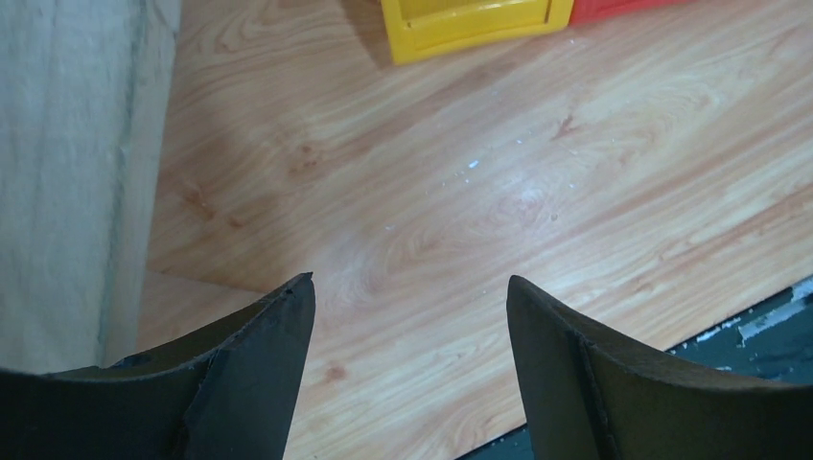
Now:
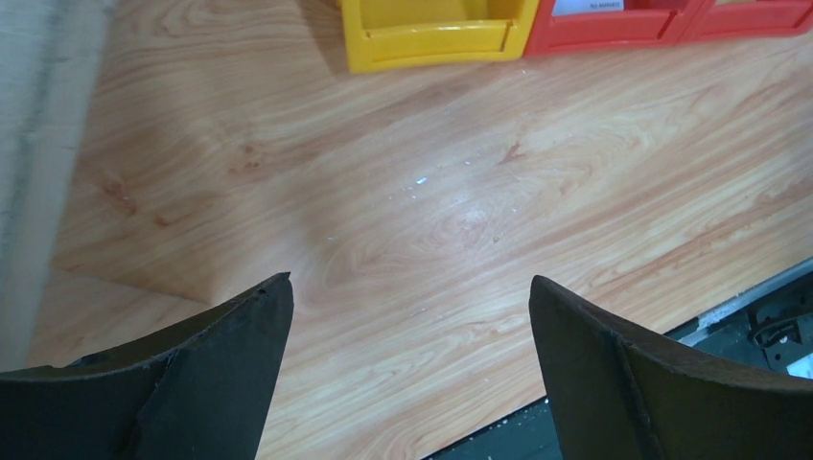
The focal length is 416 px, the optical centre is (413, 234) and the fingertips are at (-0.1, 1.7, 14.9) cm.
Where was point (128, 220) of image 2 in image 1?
[207, 224]
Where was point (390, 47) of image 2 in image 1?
[432, 34]
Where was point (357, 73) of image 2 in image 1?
[401, 64]
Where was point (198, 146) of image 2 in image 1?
[261, 150]
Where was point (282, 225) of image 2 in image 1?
[341, 219]
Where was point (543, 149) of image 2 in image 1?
[598, 119]
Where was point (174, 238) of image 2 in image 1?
[247, 237]
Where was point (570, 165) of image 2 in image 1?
[630, 133]
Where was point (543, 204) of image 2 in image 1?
[602, 177]
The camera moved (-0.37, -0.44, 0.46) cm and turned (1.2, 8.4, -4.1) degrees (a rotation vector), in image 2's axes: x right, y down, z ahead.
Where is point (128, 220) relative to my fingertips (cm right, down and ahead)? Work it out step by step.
Match in image 1: (207, 224)
Lens distortion: small
With the camera's turn undone = (207, 224) rotated by (-1.2, -8.4, 4.1) degrees = (126, 214)
Disparity in y = 214 - 220 = -6 px, too small to triangulate
Estimated depth ~ 28.1 cm
Right of the camera ~ -19.5 cm
Down from the camera ~ -0.9 cm
From the fingertips = (right, down, depth) - fingertips = (-19.5, -0.9, 28.1) - (-0.1, 1.7, 14.9) = (-19.4, -2.6, 13.2) cm
Would closing now pinch that exact spot? no
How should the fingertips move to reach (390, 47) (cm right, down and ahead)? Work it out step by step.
Match in image 1: (432, 34)
Lens distortion: small
With the camera's turn undone = (432, 34) rotated by (-1.2, -8.4, 4.1) degrees = (385, 44)
Disparity in x = 385 - 390 = -5 px, too small to triangulate
Estimated depth ~ 25.9 cm
Right of the camera = (x - centre x) * depth / focal length = (390 - 413) * 25.9 / 416 = -1.4 cm
Down from the camera = (y - centre y) * depth / focal length = (47 - 234) * 25.9 / 416 = -11.6 cm
From the fingertips = (right, down, depth) - fingertips = (-1.4, -11.6, 25.9) - (-0.1, 1.7, 14.9) = (-1.3, -13.3, 11.0) cm
Would closing now pinch that exact spot? no
